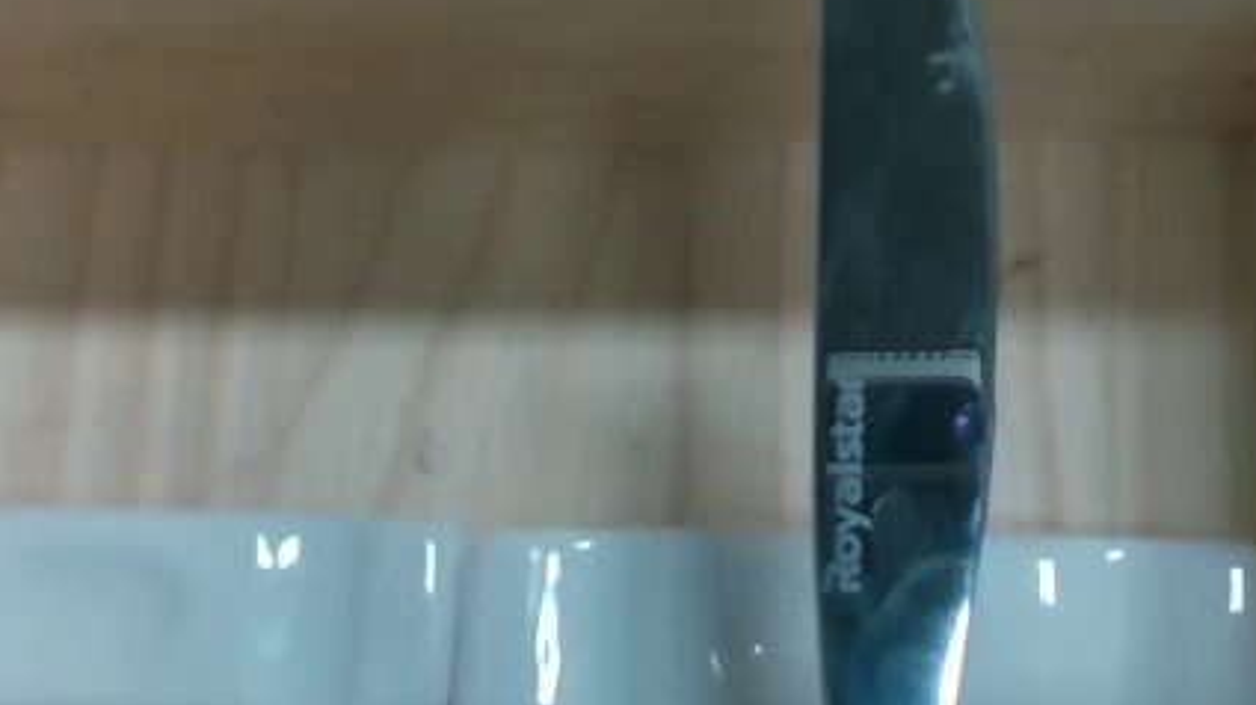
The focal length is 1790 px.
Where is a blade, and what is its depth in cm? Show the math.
Pixel: (907, 170)
Edge pixels: (815, 372), (990, 376)
Size in pixels = sqrt((990 - 815)^2 + (376 - 372)^2) = 175 px
True size ≈ 1.7 cm
Depth = focal length * true size / size in pixels = 1790 * 1.7 / 175 = 17.4 cm
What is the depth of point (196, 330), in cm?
28.4
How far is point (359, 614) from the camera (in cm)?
26.0
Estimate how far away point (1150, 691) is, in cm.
24.3
